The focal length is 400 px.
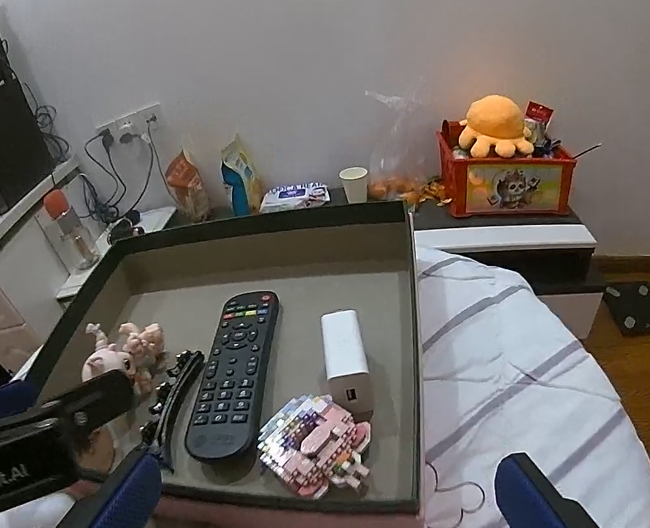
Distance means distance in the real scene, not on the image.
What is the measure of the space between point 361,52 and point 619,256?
115.8cm

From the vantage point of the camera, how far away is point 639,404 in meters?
0.834

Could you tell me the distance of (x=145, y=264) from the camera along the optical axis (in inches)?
14.74

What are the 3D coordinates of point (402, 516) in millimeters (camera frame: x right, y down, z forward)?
(32, 99, 135)

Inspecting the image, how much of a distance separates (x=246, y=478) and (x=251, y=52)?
1061mm

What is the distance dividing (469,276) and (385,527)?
0.711 ft

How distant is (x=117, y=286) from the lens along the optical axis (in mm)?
359

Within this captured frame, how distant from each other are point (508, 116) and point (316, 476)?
0.927 metres

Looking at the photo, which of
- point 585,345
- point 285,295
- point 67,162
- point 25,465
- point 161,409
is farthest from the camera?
point 67,162

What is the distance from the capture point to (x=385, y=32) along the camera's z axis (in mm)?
920

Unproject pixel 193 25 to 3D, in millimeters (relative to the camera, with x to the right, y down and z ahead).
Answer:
(-351, -680, 928)

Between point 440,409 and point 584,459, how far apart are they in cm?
9.5

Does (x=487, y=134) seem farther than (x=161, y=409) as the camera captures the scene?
Yes

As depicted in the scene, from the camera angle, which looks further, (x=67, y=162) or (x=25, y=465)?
(x=67, y=162)

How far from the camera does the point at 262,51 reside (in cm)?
97.5

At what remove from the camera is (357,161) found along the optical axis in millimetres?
1147

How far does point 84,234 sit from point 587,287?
1406 mm

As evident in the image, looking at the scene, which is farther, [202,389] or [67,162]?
[67,162]

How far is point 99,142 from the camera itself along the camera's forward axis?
112.4cm

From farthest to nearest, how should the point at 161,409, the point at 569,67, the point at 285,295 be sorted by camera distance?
the point at 569,67
the point at 285,295
the point at 161,409

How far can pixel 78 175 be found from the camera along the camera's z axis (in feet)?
3.838

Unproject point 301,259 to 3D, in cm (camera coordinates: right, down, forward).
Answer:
(-2.0, -0.4, 34.7)

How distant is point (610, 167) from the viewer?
1041 millimetres
